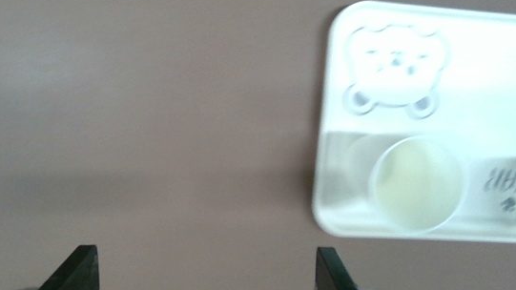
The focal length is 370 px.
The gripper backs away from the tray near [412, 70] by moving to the left.
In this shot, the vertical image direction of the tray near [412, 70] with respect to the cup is up.
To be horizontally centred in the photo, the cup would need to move left.
